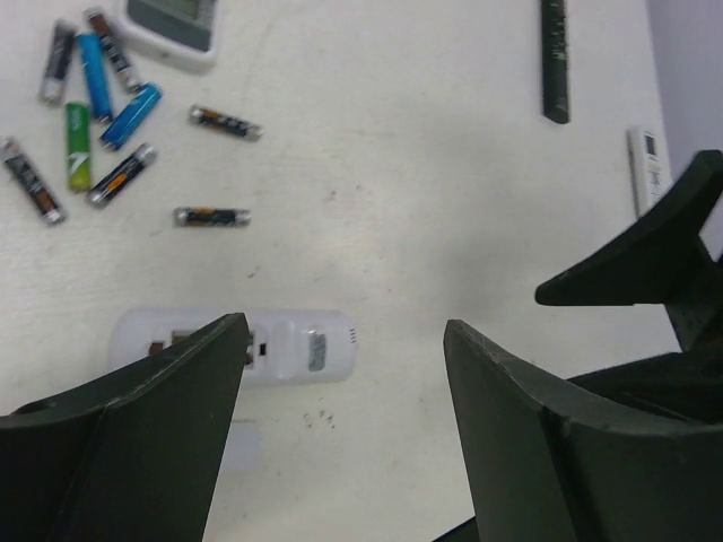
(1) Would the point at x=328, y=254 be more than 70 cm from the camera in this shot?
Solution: nope
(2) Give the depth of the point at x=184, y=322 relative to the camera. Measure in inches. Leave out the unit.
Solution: 9.7
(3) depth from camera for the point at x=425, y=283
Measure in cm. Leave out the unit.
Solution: 35.6
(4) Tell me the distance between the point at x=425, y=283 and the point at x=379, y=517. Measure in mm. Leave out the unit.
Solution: 174
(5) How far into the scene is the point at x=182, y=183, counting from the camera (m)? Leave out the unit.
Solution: 0.253
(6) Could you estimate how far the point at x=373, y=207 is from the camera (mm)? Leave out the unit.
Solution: 332
